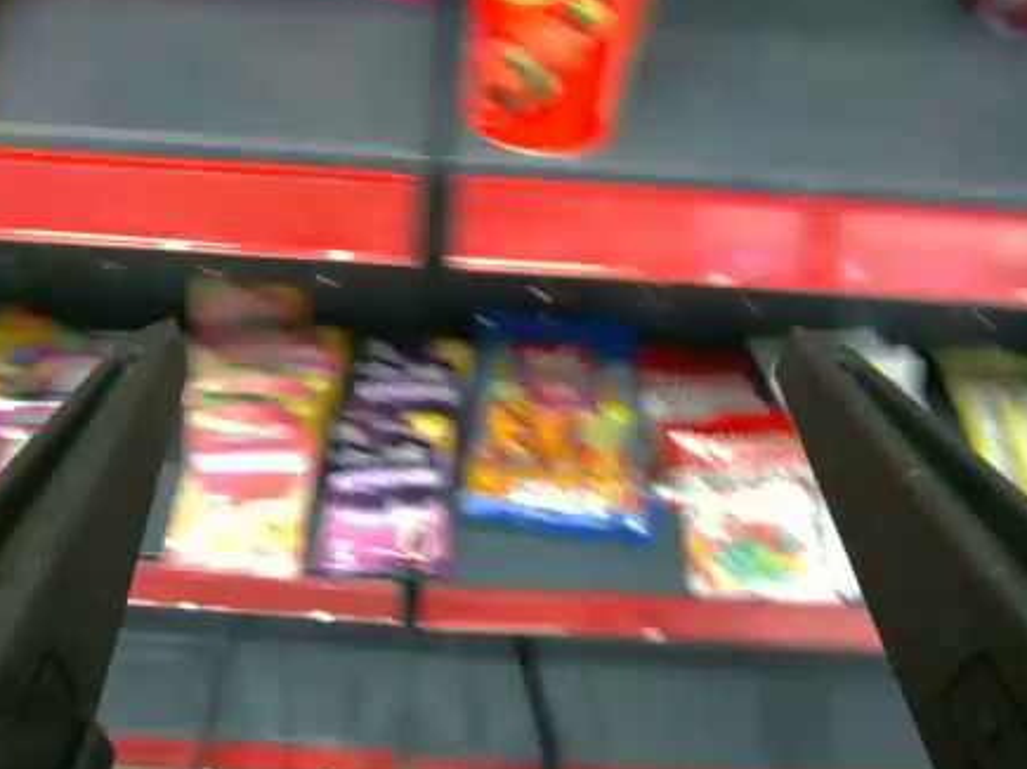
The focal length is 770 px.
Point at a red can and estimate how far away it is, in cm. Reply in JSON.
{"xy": [553, 43], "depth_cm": 29.3}
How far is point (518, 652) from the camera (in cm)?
100.2
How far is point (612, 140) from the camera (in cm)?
33.5
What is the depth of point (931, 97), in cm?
37.5
